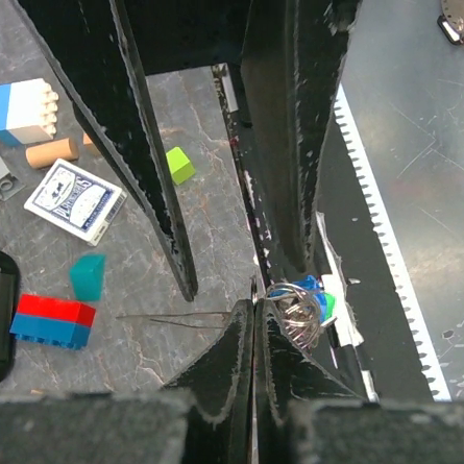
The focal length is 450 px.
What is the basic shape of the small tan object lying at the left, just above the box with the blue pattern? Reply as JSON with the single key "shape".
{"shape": "cylinder"}
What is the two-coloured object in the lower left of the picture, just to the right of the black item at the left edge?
It is a red toy building brick stacked on a blue one.
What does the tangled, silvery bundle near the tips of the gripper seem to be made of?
Metal wire
How wide is the card deck located at (x=67, y=200) from the gripper's point of view? Use m. Number only.
0.066
